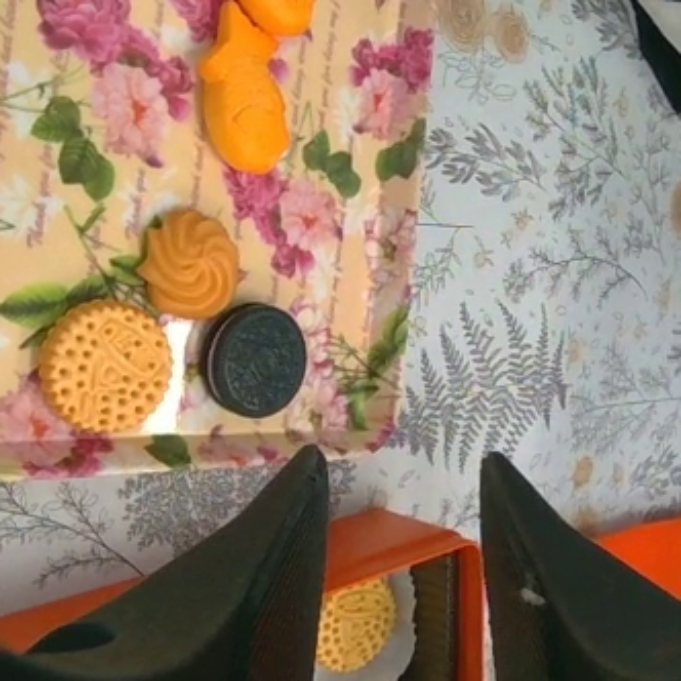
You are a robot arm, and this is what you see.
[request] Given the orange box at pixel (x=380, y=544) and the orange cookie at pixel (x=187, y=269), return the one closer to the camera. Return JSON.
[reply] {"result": "orange cookie"}
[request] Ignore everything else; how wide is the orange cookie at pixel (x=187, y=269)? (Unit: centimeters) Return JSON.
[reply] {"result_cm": 3.6}
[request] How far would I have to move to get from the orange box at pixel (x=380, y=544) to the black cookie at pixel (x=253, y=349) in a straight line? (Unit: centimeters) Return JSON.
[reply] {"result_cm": 10.2}
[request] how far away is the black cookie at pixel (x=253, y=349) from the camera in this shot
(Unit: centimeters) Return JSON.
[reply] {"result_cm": 35.4}
